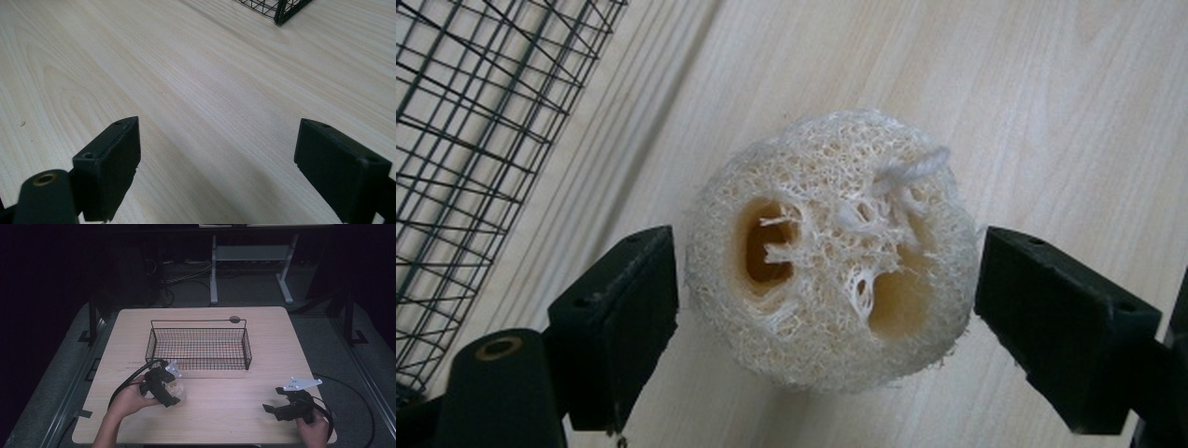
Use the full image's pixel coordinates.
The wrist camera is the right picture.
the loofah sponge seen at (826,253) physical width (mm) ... 60
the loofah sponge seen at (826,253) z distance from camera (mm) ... 84
